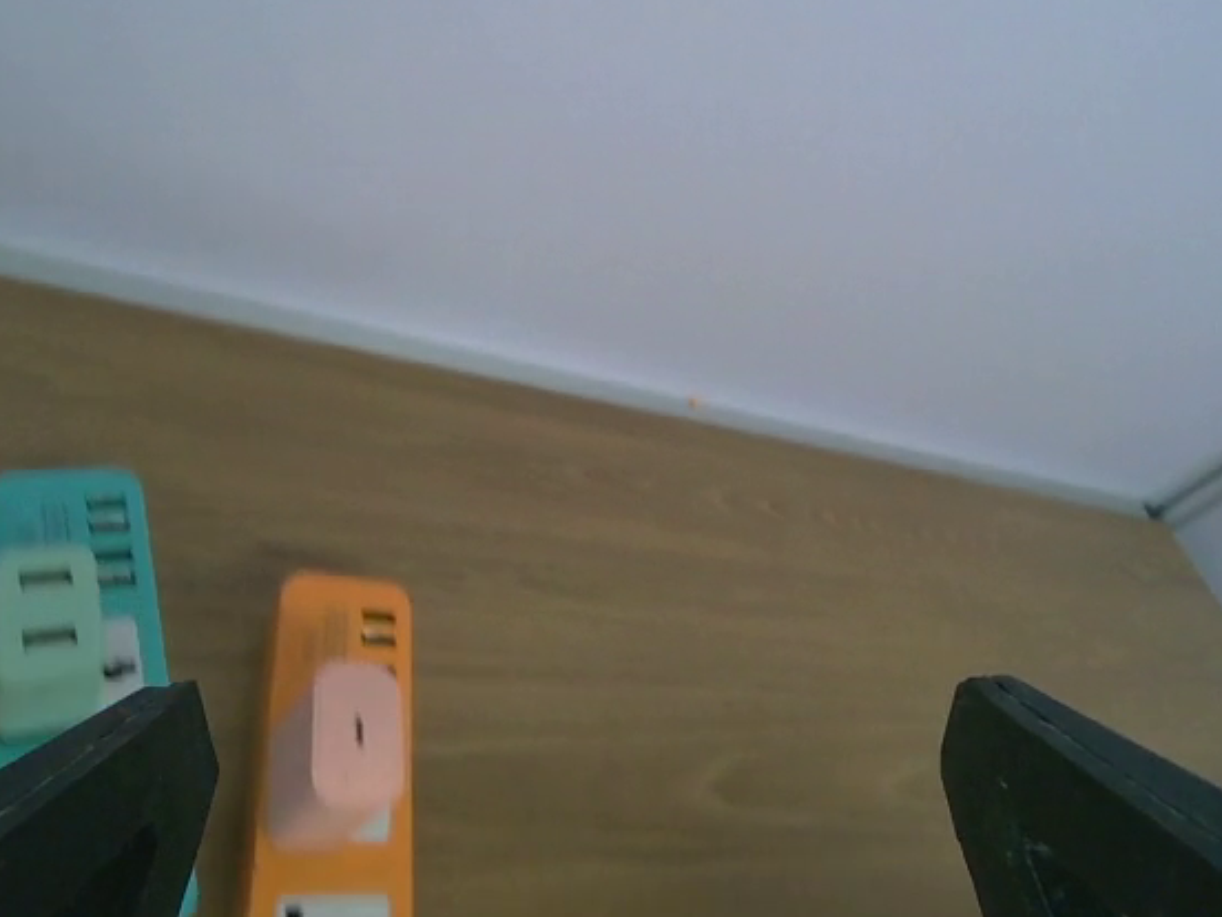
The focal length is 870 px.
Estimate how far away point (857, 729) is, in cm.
44.2
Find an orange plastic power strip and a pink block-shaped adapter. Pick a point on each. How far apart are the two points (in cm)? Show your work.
Orange plastic power strip: at (348, 893), depth: about 26.3 cm
Pink block-shaped adapter: at (339, 747), depth: about 24.6 cm
Offset in the image plane: about 5.1 cm
Depth offset = 26.3 - 24.6 = 1.7 cm
Total distance = sqrt(offset in the image plane^2 + depth offset^2) = sqrt(5.1^2 + 1.7^2) = 5.4 cm
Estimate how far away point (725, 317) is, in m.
0.518
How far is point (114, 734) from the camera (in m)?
0.082
